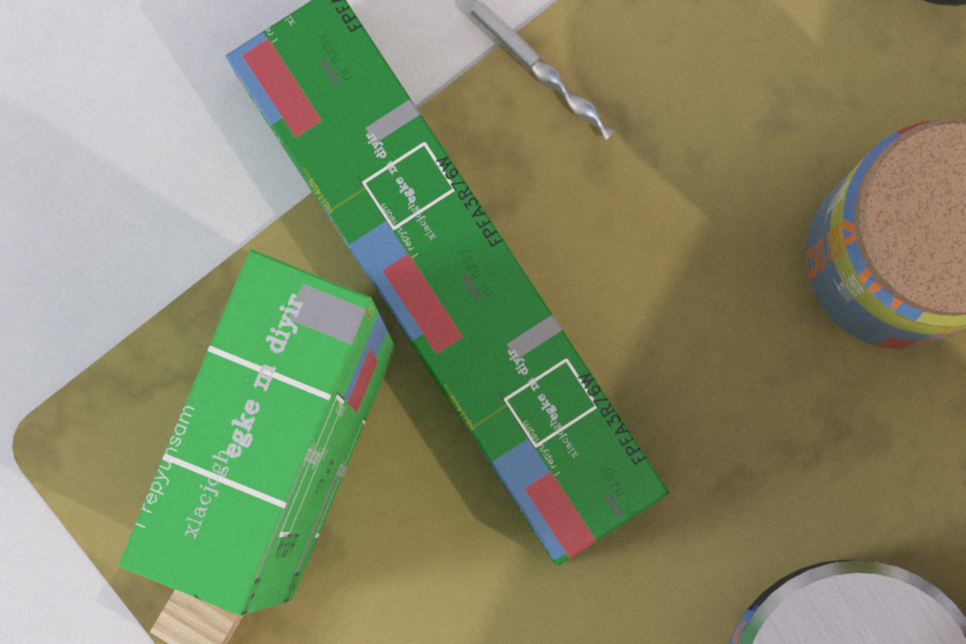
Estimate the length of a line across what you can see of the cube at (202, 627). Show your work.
Real span ≈ 2.4 cm
Edges: (161, 612), (228, 638)
Span in the image = √((228 - 161)² + (638 - 612)²) = 72 px
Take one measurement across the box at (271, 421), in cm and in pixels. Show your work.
Real span ≈ 9.3 cm
Edges: (198, 599), (329, 280)
Span in the image = √((329 - 198)² + (599 - 280)²) = 345 px
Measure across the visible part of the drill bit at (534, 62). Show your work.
Real span ≈ 6.4 cm
Edges: (474, 7), (611, 134)
Span in the image = √((611 - 474)² + (134 - 7)²) = 187 px
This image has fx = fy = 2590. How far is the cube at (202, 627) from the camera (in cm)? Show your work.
Depth = focal length × real span / span in the image = 2590 × 2.4 / 72 = 86.3 cm
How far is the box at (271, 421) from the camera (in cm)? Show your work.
Depth = focal length × real span / span in the image = 2590 × 9.3 / 345 = 69.8 cm
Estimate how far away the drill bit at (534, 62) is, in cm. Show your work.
Depth = focal length × real span / span in the image = 2590 × 6.4 / 187 = 88.6 cm
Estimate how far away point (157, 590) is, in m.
0.881
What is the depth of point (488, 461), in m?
0.857
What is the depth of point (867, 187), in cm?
77.3
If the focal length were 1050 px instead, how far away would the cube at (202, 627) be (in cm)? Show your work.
Depth = focal length × real span / span in the image = 1050 × 2.4 / 72 = 35.0 cm
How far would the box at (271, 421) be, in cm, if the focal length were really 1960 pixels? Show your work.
Depth = focal length × real span / span in the image = 1960 × 9.3 / 345 = 52.8 cm
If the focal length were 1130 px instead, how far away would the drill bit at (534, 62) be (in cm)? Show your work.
Depth = focal length × real span / span in the image = 1130 × 6.4 / 187 = 38.7 cm
